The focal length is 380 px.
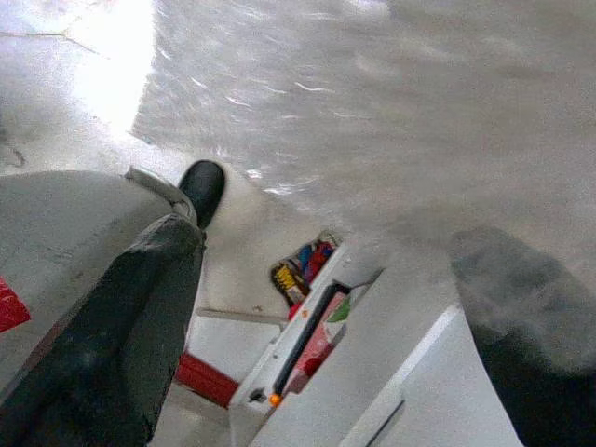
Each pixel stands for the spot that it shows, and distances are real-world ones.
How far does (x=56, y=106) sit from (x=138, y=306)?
2.108 feet

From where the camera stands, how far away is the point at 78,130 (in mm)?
583

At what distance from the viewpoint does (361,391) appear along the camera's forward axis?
0.387 m

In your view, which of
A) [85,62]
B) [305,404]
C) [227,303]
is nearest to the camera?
[305,404]

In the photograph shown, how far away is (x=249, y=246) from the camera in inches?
25.76

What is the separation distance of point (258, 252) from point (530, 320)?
1.981ft

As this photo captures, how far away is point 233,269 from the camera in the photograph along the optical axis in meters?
0.658

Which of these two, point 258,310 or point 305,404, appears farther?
point 258,310

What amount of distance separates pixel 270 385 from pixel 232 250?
25.7cm

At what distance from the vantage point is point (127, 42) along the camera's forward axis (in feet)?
1.806

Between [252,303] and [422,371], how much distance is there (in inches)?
15.21

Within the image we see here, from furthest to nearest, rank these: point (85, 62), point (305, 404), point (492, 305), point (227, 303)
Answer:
point (227, 303) > point (85, 62) > point (305, 404) > point (492, 305)

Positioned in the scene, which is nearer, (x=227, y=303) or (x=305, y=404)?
(x=305, y=404)

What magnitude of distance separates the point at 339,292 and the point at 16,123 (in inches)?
22.23

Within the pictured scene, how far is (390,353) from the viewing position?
0.381 meters

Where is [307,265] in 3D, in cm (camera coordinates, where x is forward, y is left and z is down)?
(68.3, -2.1, 8.1)

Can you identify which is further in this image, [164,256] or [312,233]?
[312,233]

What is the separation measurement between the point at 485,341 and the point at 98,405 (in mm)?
73

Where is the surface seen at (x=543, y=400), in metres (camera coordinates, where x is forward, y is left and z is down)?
(0.065, -0.042, 0.031)

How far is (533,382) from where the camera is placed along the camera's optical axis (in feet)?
0.219

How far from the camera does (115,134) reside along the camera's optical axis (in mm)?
591

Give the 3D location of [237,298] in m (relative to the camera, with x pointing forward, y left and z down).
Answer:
(0.671, 0.104, 0.137)

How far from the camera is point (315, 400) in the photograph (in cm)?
45.3
